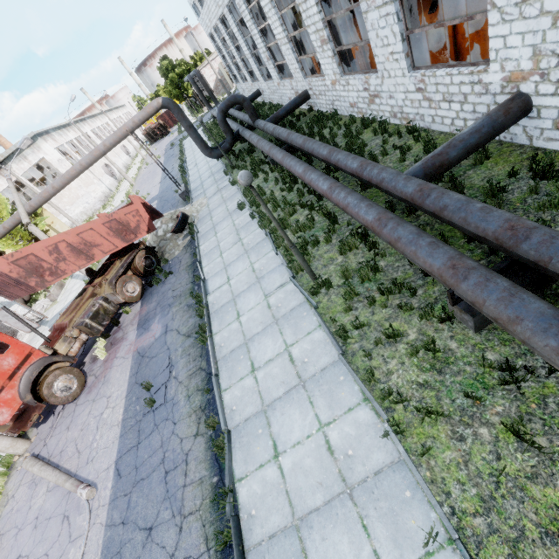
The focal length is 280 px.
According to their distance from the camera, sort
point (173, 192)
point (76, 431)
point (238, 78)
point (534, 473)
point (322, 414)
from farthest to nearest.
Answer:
point (238, 78) → point (173, 192) → point (76, 431) → point (322, 414) → point (534, 473)

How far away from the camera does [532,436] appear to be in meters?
3.68

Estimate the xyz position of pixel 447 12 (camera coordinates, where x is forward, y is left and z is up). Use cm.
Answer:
(973, -585, 929)

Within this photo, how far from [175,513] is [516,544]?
5574mm

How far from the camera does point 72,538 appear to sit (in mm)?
6445

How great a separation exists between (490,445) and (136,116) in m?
20.3

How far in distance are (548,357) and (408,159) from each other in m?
7.55

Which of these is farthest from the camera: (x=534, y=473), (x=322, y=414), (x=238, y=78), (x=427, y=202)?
(x=238, y=78)

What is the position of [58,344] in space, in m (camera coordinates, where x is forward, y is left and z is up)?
(10.38, 8.23, -2.42)

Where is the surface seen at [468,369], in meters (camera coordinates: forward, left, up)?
(4.53, -3.07, -1.47)

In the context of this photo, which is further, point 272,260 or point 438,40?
point 438,40

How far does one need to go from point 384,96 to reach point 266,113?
1367 cm

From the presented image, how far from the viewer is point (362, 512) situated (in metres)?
4.09

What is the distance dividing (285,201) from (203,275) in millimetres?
4380

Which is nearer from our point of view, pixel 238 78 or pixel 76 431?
pixel 76 431

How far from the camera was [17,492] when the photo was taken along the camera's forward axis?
8.55m

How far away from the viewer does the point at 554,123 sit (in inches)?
238

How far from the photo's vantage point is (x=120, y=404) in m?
8.66

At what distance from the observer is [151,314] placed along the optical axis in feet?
37.3

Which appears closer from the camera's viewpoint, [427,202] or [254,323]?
[427,202]

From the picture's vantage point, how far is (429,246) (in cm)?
485

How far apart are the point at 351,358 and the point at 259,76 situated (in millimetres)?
25561

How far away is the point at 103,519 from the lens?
6.33m
